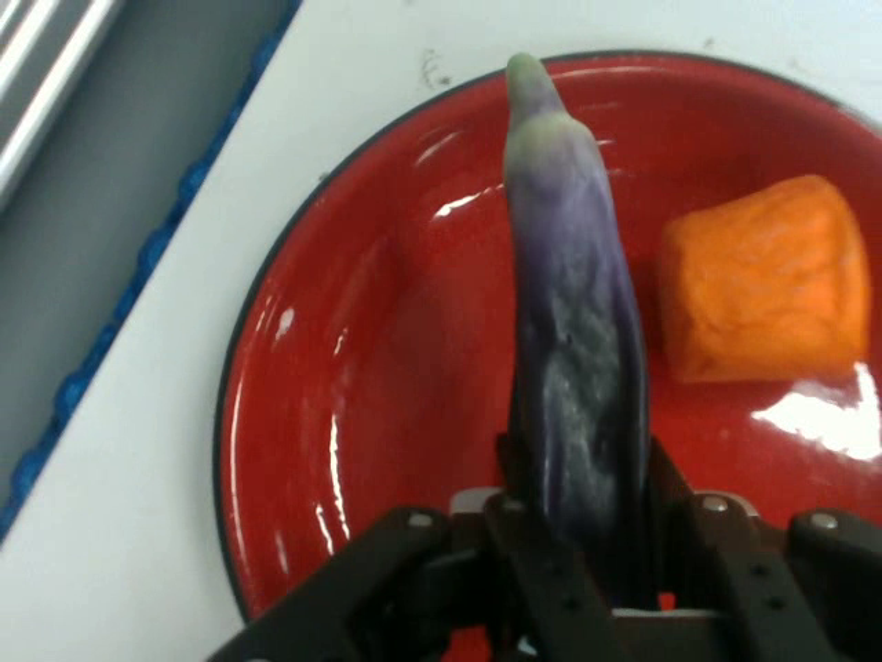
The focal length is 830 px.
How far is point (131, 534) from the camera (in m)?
0.28
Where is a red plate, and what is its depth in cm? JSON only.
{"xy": [360, 388], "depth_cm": 28.0}
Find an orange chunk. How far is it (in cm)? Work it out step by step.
Position in the image: (765, 283)
Opposite edges: (758, 191), (772, 381)
Size in the image = √((772 - 758)² + (381 - 191)²) = 191 px
Physical size ≈ 5.5 cm
Depth = focal length · physical size / size in the image = 830 · 5.5 / 191 = 23.9 cm
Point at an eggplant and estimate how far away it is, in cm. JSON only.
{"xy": [572, 346], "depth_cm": 15.2}
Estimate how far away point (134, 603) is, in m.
0.27
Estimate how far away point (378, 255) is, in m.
0.28
